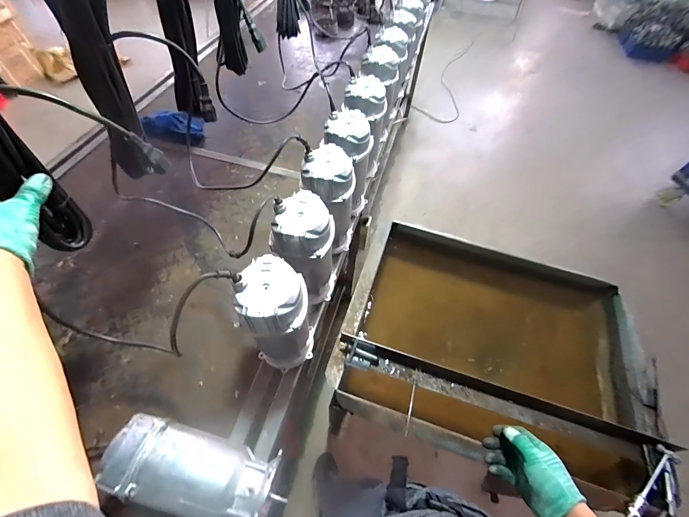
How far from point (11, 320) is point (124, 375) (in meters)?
0.521

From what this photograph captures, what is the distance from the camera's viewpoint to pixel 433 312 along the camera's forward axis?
3.384 feet

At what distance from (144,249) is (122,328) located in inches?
10.15

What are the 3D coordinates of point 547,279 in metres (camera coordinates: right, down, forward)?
(0.639, 0.068, 0.971)

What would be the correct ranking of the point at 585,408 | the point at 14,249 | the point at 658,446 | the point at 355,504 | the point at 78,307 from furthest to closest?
the point at 355,504 → the point at 585,408 → the point at 78,307 → the point at 658,446 → the point at 14,249

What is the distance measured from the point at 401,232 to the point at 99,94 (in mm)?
824

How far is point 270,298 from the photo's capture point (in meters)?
0.521

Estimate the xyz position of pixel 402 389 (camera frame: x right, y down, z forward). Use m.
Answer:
(0.166, 0.377, 0.886)

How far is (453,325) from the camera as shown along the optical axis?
1.025 metres

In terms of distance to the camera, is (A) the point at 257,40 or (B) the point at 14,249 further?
(A) the point at 257,40

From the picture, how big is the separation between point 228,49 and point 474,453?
1.113 metres

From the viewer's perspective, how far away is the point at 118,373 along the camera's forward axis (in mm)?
728

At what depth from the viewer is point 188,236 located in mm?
948

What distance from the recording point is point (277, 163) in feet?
4.027

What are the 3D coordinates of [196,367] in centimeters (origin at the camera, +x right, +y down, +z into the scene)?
(-35.4, 26.1, 73.7)

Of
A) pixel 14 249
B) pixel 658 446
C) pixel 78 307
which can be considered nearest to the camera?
pixel 14 249

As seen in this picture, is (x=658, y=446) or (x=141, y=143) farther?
(x=658, y=446)

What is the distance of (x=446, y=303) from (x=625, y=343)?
47.7 cm

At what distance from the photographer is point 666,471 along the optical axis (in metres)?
0.636

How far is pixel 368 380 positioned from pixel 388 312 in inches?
9.34

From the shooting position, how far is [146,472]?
51.8cm

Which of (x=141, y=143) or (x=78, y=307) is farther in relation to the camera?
(x=78, y=307)

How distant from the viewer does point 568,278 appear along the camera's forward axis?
37.07 inches
